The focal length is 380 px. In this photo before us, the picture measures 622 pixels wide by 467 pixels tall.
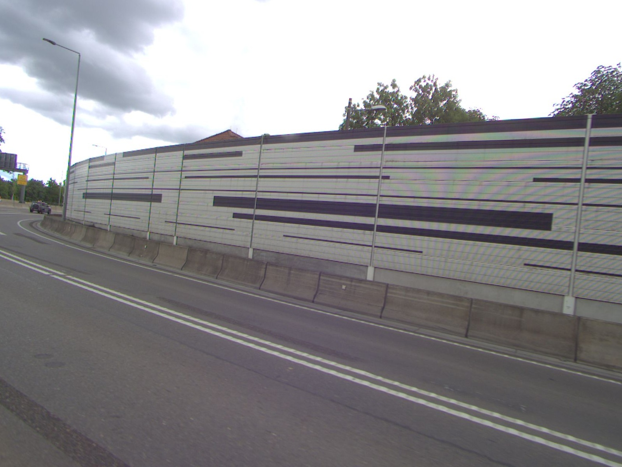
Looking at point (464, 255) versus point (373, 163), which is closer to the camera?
point (464, 255)

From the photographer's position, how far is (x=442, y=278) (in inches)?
400

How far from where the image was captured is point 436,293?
8.82 metres

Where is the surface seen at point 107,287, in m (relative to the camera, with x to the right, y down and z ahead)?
(-4.56, 1.18, 8.75)

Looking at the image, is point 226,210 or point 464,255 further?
point 226,210

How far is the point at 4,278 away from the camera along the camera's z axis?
27.0ft

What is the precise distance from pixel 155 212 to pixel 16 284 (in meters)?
11.3

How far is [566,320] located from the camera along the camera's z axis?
7430 millimetres

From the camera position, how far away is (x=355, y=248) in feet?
38.2

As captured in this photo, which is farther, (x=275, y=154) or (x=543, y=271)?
(x=275, y=154)

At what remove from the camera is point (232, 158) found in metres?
15.3

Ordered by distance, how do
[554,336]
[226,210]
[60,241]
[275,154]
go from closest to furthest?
[554,336]
[275,154]
[226,210]
[60,241]

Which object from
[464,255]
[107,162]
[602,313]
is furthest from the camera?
[107,162]

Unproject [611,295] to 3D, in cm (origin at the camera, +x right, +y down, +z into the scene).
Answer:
(657, 131, 810)

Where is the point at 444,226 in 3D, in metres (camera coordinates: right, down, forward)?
(3.59, -0.18, 10.20)

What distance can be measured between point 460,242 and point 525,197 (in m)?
1.84

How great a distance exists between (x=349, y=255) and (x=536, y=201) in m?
5.23

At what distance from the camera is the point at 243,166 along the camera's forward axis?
48.5ft

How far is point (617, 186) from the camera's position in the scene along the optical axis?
8188 mm

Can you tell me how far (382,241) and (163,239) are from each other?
37.3ft

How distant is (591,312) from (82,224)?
28.0 meters

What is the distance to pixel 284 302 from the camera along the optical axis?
33.0 feet

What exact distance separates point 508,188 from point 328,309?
5358mm
